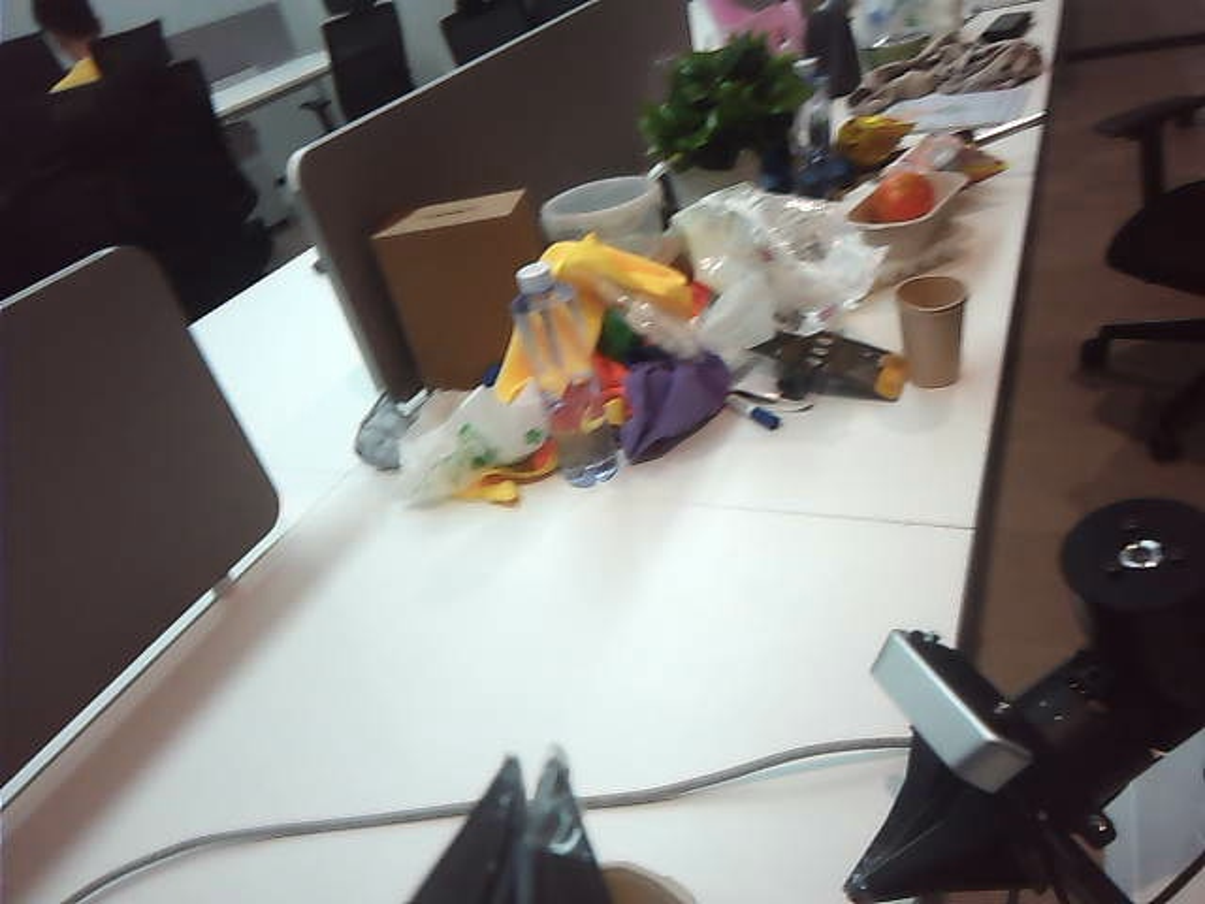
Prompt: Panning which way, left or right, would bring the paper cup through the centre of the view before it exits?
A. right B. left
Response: A.

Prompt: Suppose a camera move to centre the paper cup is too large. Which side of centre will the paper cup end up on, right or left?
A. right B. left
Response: B.

